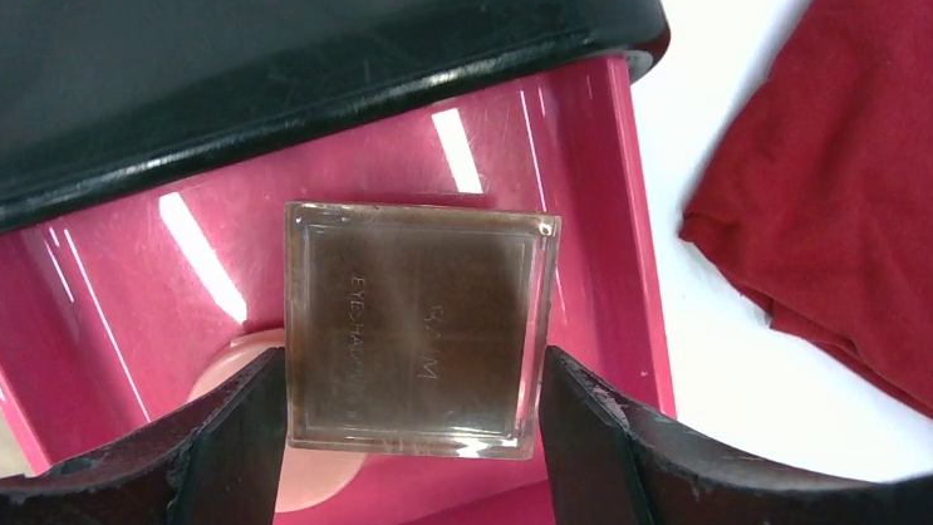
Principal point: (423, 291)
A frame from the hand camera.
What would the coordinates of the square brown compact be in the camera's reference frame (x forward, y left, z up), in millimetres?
(134, 1, 3)
